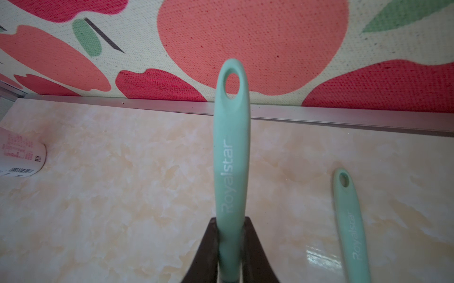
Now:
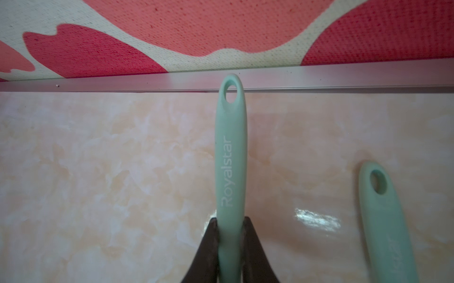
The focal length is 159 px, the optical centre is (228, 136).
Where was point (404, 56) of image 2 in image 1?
[368, 107]
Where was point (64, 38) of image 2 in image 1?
[146, 75]
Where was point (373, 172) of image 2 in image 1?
[341, 174]
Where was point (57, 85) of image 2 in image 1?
[122, 103]
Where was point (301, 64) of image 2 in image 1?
[301, 105]
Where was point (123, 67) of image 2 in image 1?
[176, 95]
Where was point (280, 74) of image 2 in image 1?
[287, 110]
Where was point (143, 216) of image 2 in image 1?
[187, 197]
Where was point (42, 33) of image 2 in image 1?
[133, 71]
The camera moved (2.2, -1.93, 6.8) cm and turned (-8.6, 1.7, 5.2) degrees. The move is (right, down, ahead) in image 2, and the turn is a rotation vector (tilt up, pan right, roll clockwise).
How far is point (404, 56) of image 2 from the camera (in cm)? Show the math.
In image 1: (368, 107)
Lens distortion: small, but non-square pixels can throw off triangulation
Depth ≈ 13.0 cm
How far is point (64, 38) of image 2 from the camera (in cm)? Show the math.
In image 1: (146, 75)
Lens distortion: small, but non-square pixels can throw off triangulation
Depth ≈ 16.1 cm
